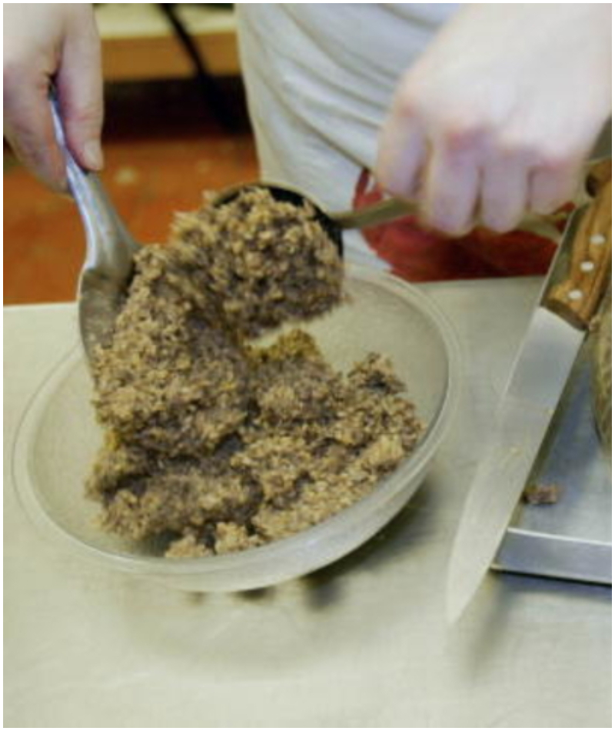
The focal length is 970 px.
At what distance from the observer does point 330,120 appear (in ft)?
2.97

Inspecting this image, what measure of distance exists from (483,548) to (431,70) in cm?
28

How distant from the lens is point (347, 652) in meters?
0.61

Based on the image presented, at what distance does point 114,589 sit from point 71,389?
147 millimetres

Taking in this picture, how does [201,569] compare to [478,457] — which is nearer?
[201,569]

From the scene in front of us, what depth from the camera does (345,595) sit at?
636 mm

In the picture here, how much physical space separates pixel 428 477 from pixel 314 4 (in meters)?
0.42

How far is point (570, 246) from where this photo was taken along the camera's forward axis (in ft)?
2.35

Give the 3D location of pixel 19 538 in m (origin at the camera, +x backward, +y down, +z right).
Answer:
(-0.72, 0.13, -0.21)

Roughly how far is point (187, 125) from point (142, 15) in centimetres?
27

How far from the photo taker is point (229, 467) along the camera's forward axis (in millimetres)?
644

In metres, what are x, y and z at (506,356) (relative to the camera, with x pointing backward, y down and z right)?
(-0.78, -0.01, 0.16)

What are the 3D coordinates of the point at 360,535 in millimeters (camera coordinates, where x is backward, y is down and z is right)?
(-611, 107, 34)

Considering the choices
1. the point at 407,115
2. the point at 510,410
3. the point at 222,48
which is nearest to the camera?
the point at 407,115

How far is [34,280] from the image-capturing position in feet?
6.15

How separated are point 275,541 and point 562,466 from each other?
209mm

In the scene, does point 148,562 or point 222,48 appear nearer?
point 148,562

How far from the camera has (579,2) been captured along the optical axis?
0.50 metres

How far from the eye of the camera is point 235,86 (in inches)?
89.5

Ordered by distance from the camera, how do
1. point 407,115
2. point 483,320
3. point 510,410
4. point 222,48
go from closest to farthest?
point 407,115, point 510,410, point 483,320, point 222,48

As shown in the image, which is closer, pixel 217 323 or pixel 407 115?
pixel 407 115

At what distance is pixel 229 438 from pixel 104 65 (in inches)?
68.3

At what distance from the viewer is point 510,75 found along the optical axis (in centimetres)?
49
